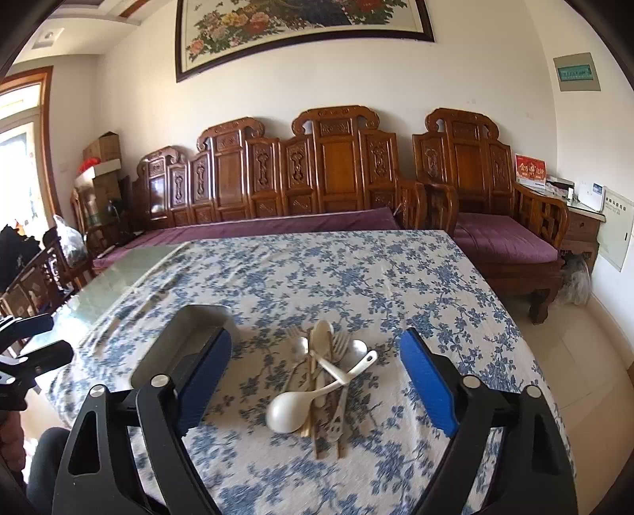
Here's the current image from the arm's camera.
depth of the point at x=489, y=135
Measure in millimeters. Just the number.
1066
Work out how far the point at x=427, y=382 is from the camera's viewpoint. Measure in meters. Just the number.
0.08
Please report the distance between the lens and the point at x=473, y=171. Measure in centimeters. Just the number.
117
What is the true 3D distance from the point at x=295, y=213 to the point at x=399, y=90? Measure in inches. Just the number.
40
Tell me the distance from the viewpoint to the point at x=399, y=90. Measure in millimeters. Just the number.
1126
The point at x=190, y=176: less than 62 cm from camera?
no
